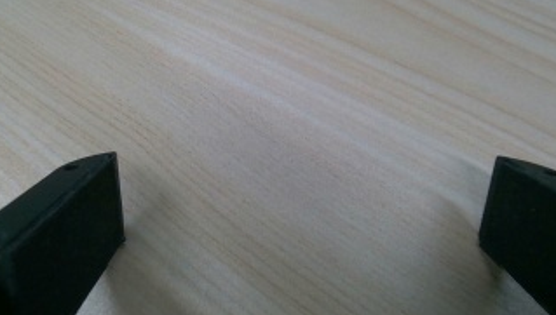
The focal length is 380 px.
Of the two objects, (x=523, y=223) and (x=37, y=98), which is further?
(x=37, y=98)

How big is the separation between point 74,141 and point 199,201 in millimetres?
42

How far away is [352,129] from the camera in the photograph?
11.2cm

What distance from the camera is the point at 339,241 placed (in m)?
0.10

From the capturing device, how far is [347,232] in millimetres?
99

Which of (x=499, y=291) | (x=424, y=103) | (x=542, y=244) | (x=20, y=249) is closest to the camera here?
(x=20, y=249)

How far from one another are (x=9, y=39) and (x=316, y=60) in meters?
0.10

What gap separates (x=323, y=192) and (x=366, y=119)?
0.03m

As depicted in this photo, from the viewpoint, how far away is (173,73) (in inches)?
4.64

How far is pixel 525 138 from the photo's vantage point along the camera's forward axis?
113 mm

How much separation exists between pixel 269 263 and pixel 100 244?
40mm

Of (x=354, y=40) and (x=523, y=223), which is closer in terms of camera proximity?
(x=523, y=223)

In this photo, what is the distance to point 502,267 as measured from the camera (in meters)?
0.09

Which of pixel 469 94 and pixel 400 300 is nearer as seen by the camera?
pixel 400 300

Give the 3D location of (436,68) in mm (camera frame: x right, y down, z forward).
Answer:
(51, -29, 123)

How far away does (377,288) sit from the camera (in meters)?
0.09

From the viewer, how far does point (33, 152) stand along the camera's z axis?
4.10 inches

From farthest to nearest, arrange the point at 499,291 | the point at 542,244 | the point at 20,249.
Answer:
the point at 499,291 > the point at 542,244 > the point at 20,249

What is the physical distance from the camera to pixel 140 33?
4.90 inches

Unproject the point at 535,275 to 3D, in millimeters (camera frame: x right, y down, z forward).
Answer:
(50, 23, 76)

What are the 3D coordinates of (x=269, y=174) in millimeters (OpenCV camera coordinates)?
(-3, 5, 105)

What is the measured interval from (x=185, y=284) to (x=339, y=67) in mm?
79

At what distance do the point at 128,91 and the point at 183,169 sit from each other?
0.03 meters
